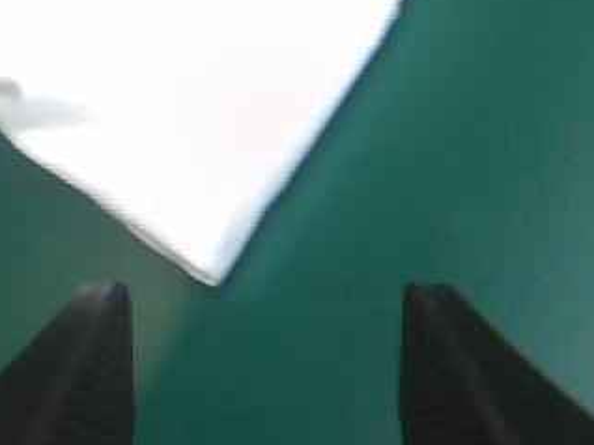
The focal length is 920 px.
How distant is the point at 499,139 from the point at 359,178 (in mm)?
56

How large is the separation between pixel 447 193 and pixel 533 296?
49 mm

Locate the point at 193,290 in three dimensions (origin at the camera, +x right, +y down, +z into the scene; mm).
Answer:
(-42, 27, 377)

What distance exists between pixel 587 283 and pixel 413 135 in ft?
0.28

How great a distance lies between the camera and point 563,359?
1.047 feet

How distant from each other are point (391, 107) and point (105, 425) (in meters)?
0.28

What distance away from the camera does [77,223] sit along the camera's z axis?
408 millimetres

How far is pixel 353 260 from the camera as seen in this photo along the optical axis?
14.08 inches

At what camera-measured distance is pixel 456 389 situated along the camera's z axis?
96 millimetres

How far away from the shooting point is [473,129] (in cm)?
35.8

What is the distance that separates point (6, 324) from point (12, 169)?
7.5 centimetres

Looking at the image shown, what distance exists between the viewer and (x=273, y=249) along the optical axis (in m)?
0.37

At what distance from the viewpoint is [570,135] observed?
34.4 centimetres

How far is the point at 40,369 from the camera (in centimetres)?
9.6

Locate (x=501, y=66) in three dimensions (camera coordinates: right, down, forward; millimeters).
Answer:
(80, -61, 362)

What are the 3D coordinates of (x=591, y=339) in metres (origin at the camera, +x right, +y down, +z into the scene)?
(0.097, 0.038, 0.319)

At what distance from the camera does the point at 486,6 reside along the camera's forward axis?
373 millimetres

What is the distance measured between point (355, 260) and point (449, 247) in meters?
0.04
